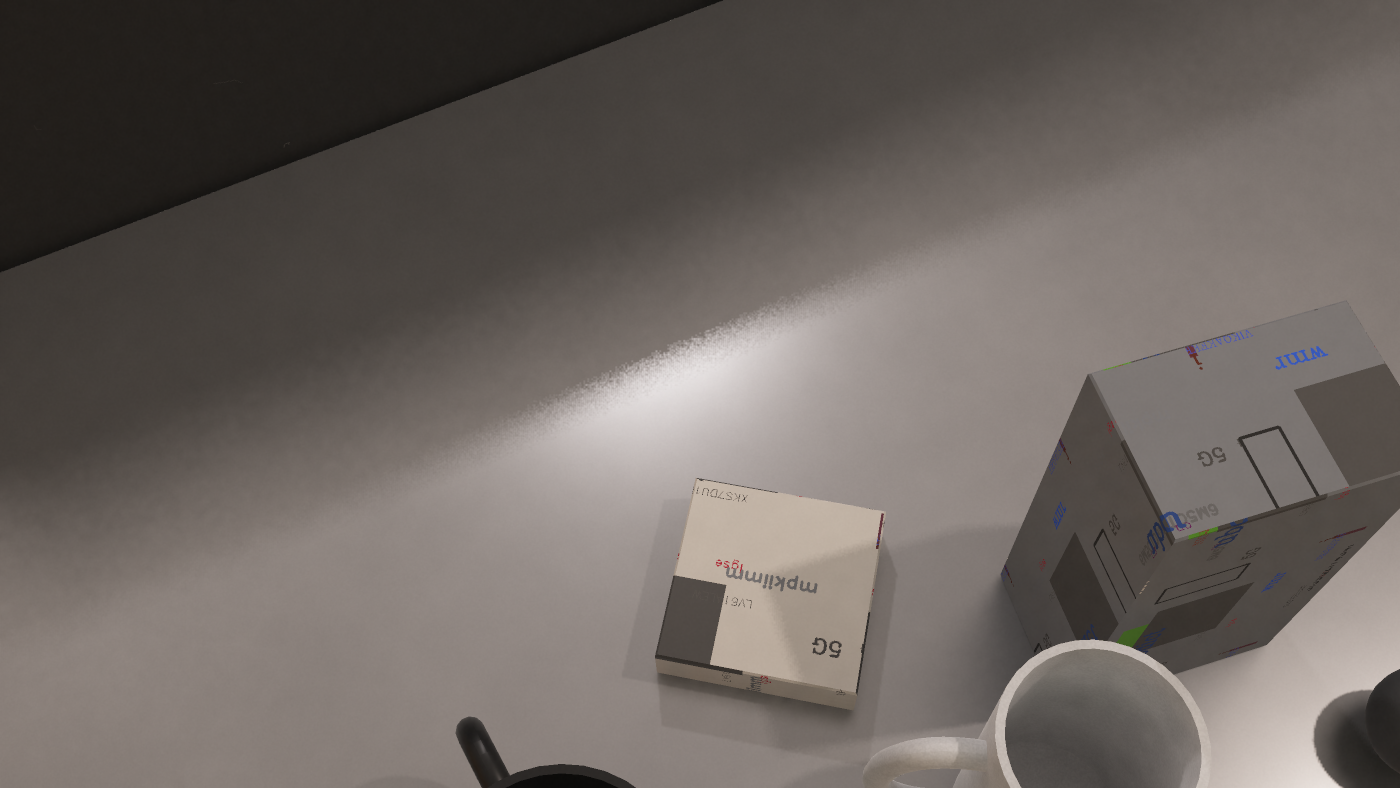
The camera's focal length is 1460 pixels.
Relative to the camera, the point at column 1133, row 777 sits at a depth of 52cm.
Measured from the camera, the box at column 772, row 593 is 57cm away.
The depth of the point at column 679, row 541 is 61cm.
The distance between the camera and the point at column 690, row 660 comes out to 56cm.
